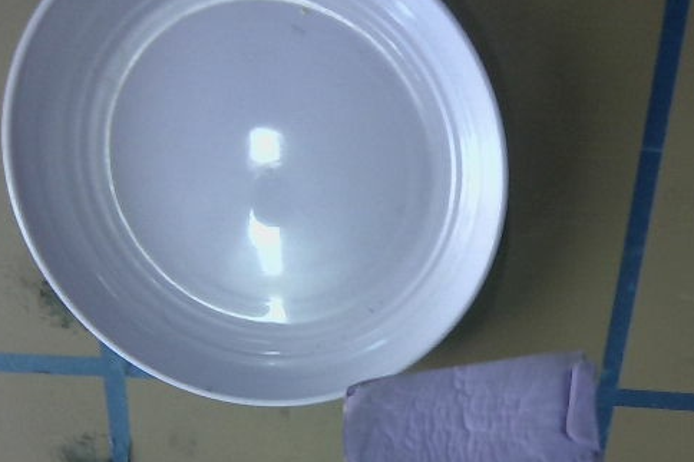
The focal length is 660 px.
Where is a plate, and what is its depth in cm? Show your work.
Pixel: (255, 154)
Edge pixels: (6, 172), (505, 172)
Apparent size = 505 − 6 = 499 px
Real size ≈ 19.7 cm
Depth = focal length × real size / apparent size = 660 × 19.7 / 499 = 26.1 cm
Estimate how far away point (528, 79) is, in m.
0.28
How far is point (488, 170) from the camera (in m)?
0.27
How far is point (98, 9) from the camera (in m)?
0.25
